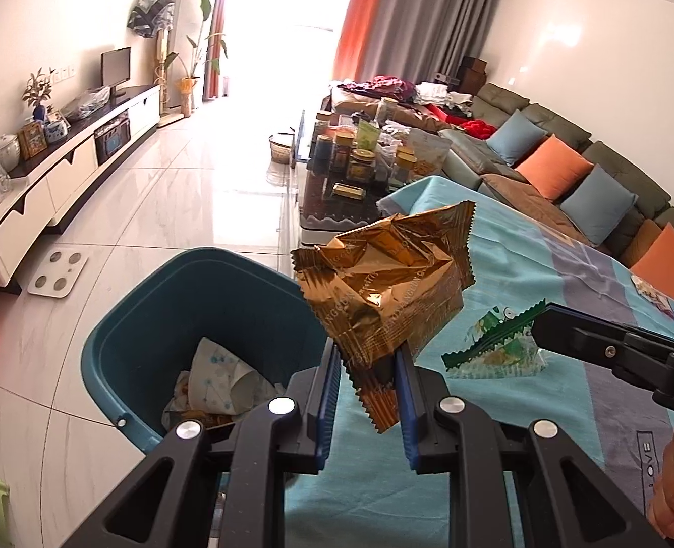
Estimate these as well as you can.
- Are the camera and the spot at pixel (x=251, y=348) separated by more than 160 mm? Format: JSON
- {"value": true}
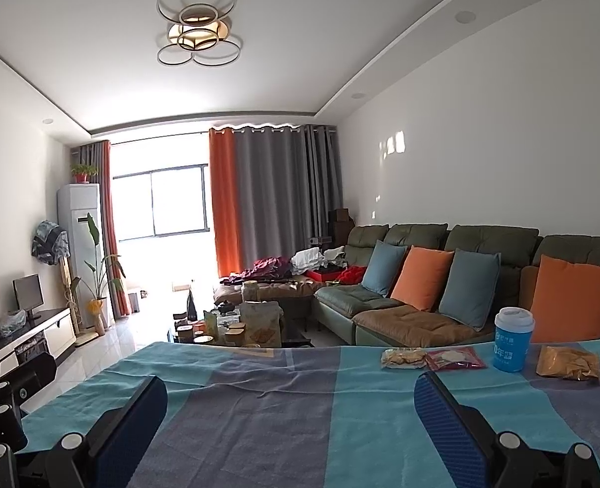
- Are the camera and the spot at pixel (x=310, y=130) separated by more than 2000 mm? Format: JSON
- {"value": true}
